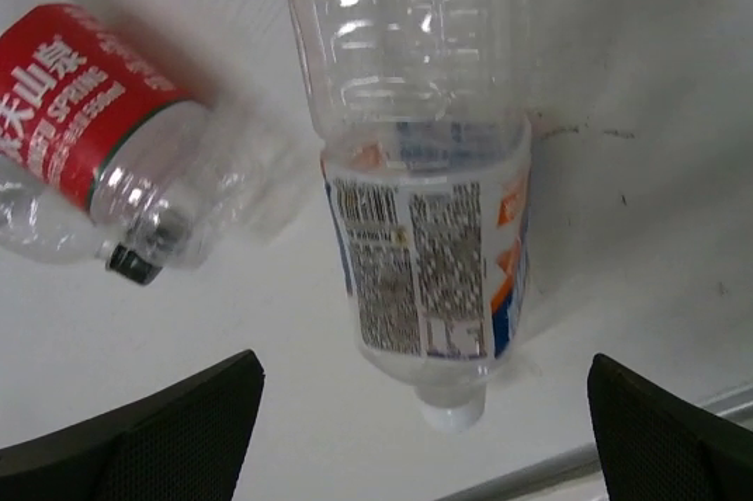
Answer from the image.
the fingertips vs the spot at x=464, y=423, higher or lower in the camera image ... higher
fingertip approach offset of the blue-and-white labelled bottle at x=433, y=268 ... 38 millimeters
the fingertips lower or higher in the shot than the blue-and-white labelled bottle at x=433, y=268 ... lower
